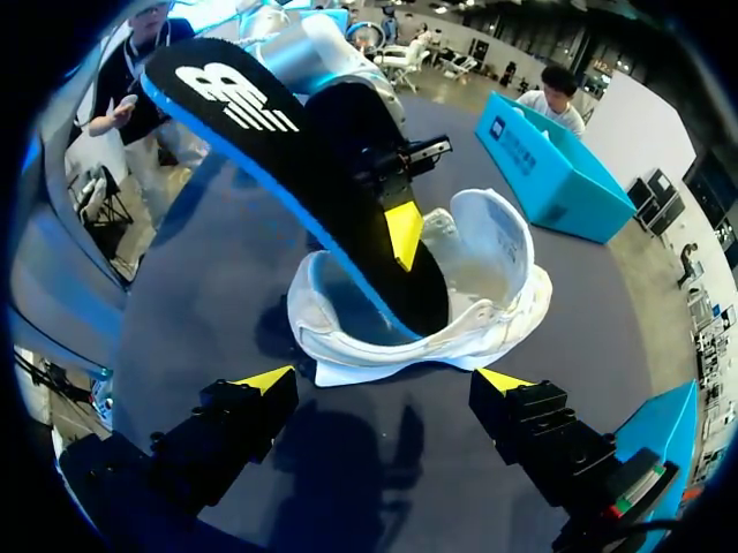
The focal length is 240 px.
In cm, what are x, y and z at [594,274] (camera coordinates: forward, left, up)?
(35.9, -42.7, 1.7)

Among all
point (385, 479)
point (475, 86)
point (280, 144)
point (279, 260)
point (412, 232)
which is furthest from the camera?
point (475, 86)

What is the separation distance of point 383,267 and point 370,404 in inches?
5.72

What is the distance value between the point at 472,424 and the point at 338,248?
0.222 meters

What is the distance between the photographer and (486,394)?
0.084 meters

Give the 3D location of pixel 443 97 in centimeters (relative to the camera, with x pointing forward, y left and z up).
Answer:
(301.7, -95.0, 302.9)

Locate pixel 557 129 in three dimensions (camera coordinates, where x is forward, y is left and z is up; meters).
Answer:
(0.486, -0.526, 0.469)

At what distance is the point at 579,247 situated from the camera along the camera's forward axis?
1.275 feet

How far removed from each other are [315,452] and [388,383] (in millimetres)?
98

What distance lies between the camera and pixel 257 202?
305 mm

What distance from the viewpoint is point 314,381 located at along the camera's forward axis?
8.19 inches

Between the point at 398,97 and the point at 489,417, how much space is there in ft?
2.800

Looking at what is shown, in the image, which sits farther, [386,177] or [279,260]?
[279,260]

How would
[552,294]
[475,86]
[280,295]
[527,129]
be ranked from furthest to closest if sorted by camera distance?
1. [475,86]
2. [527,129]
3. [552,294]
4. [280,295]

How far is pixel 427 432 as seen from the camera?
199mm

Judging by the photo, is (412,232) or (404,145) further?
(404,145)

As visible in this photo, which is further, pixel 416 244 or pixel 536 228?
pixel 536 228

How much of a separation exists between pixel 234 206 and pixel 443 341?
1.088 feet

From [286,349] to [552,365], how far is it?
12.71 inches

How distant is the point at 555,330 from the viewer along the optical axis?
0.913ft

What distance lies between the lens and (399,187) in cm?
16.4

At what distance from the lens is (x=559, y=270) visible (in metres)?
0.339

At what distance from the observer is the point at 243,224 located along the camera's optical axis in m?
0.282
